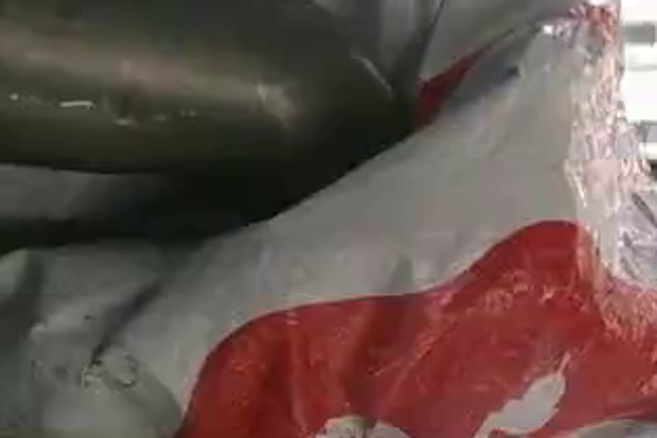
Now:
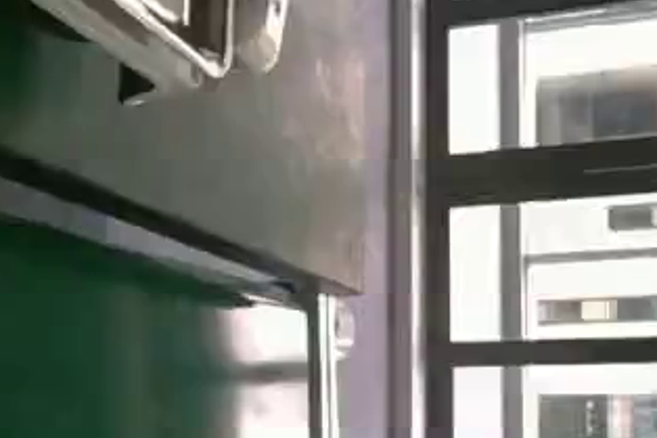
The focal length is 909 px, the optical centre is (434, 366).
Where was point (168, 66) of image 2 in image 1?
out of view
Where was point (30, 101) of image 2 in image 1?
out of view
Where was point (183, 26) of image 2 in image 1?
out of view
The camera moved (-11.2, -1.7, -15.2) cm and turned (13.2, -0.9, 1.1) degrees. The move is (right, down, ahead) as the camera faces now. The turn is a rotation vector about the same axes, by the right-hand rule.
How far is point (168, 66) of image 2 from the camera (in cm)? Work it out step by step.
Match in image 1: out of view, so can't triangulate
Depth ≈ 44.3 cm
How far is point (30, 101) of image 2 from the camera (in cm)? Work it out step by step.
Match in image 1: out of view, so can't triangulate
Depth ≈ 46.0 cm
